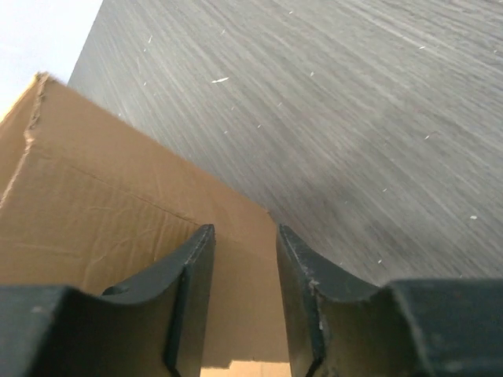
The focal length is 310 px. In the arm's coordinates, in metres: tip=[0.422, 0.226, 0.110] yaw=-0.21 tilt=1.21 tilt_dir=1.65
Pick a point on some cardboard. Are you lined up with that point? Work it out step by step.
Cardboard: pixel (98, 202)
Going straight down, the gripper lands at: (325, 240)
Error right in the image ≈ -0.022 m
Error up in the image ≈ 0.006 m
Image right, in the arm's axes = (cos(yaw), sin(yaw)) = (cos(-0.21), sin(-0.21)) = (0.978, -0.208)
Image up, in the arm's axes = (-sin(yaw), cos(yaw)) = (0.208, 0.978)
Move = error right × image right + error up × image up = -0.022 × (0.978, -0.208) + 0.006 × (0.208, 0.978) = (-0.020, 0.010) m
New position = tip + move = (0.422, 0.226) + (-0.020, 0.010) = (0.402, 0.236) m
Distance to move = √((-0.020)² + 0.010²) = 0.022 m
Lined up (within 0.02 m)? 0.022 ≥ 0.02, so no
